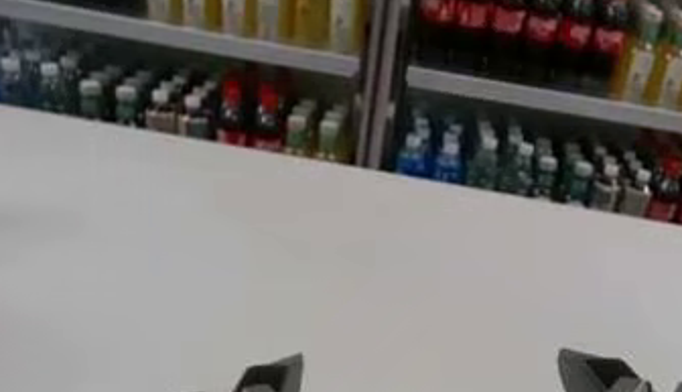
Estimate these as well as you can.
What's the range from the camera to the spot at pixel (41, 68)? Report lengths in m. 1.515 m
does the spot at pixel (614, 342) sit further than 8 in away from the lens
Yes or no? yes
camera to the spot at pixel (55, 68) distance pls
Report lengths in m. 1.523 m
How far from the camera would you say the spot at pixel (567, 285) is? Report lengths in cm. 48.0 cm
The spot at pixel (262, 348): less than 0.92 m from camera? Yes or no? yes
